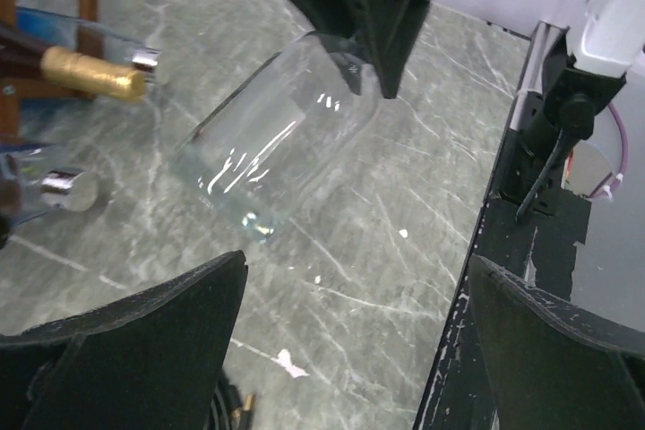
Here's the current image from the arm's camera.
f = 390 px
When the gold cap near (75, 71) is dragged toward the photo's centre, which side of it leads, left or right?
Right.
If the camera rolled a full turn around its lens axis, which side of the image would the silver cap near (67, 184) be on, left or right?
Left.
